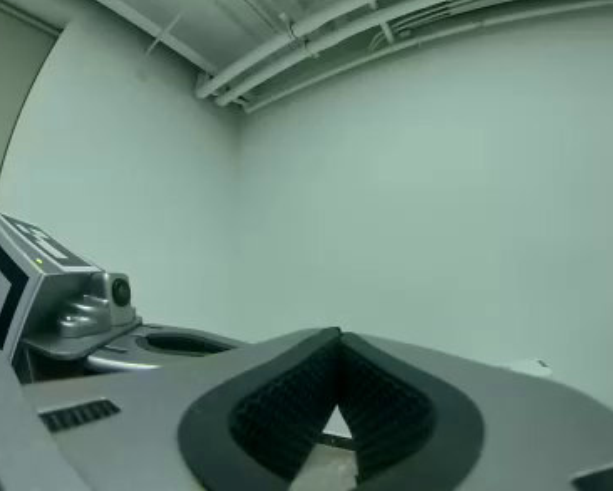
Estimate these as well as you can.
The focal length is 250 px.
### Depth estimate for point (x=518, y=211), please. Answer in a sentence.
Point (x=518, y=211) sits about 88.5 cm away.

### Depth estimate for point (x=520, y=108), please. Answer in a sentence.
Point (x=520, y=108) sits about 85.3 cm away.

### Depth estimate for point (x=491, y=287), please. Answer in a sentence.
Point (x=491, y=287) sits about 95.1 cm away.

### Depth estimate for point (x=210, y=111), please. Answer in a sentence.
Point (x=210, y=111) sits about 172.4 cm away.

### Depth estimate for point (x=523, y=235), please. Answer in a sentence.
Point (x=523, y=235) sits about 87.2 cm away.

